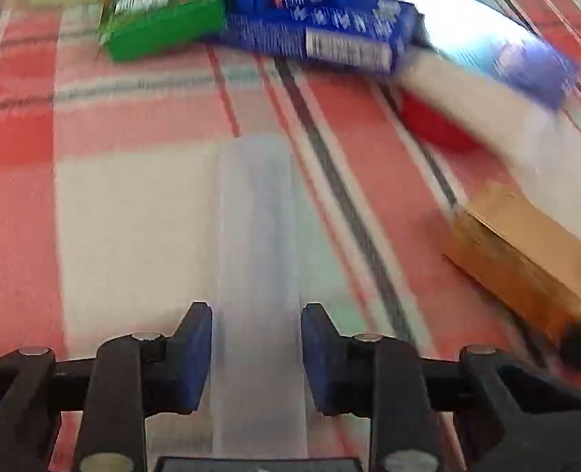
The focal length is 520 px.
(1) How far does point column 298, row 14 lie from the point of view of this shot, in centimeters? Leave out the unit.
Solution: 23.3
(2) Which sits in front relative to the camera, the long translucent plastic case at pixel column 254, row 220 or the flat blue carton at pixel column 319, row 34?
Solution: long translucent plastic case
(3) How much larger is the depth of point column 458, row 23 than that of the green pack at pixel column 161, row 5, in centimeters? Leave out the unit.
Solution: 3.6
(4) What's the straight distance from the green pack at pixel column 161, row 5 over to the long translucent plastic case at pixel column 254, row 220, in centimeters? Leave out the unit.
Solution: 11.4
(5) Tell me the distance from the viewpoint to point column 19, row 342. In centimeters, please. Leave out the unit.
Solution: 15.3
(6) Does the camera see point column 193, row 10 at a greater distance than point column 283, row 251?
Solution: yes
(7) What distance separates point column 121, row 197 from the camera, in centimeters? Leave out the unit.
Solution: 19.2
